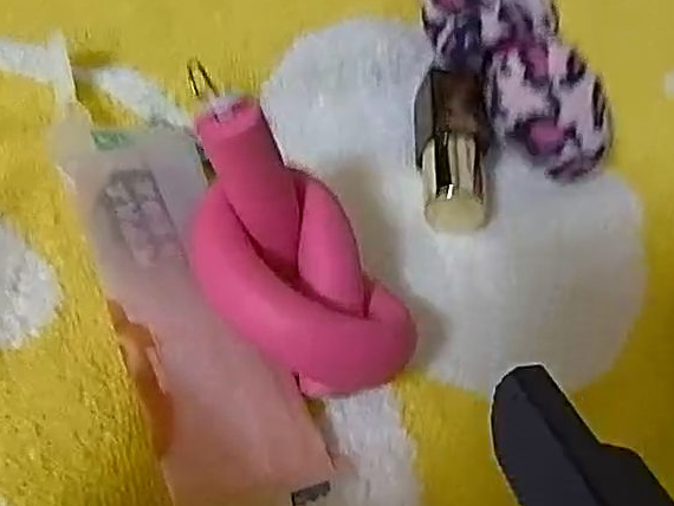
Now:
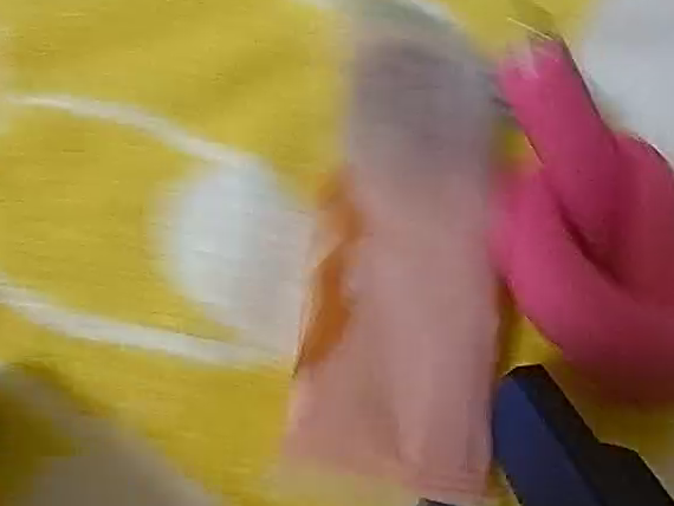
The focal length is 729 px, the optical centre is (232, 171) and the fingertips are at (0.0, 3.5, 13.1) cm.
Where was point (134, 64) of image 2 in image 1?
out of view
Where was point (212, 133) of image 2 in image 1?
out of view
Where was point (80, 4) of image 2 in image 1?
out of view
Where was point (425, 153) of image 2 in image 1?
[115, 196]
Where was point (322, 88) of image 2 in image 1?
[37, 147]
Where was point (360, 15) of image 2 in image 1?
[74, 87]
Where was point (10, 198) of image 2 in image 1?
out of view
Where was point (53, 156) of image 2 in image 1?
out of view
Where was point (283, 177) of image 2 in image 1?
[5, 217]
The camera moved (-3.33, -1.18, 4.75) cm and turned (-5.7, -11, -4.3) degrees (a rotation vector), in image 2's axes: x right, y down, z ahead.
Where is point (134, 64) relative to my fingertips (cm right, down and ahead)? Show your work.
Match in image 1: out of view, so can't triangulate
Depth by eye ≈ 16.2 cm
Right of the camera = (x - centre x) × depth / focal length = (134 - 232) × 16.2 / 729 = -2.2 cm
Down from the camera = (y - centre y) × depth / focal length = (64 - 171) × 16.2 / 729 = -2.4 cm
From the fingertips = (right, down, depth) - fingertips = (-2.2, -2.4, 16.2) - (0.0, 3.5, 13.1) = (-2.2, -5.9, 3.1) cm
Between the fingers? no
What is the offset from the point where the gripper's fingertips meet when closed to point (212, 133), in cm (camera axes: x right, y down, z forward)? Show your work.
Match in image 1: out of view, so can't triangulate
Depth by eye ≈ 15.1 cm
Right of the camera = (x - centre x) × depth / focal length = (212 - 232) × 15.1 / 729 = -0.4 cm
Down from the camera = (y - centre y) × depth / focal length = (133 - 171) × 15.1 / 729 = -0.8 cm
From the fingertips = (right, down, depth) - fingertips = (-0.4, -0.8, 15.1) - (0.0, 3.5, 13.1) = (-0.4, -4.3, 2.0) cm
Between the fingers? no
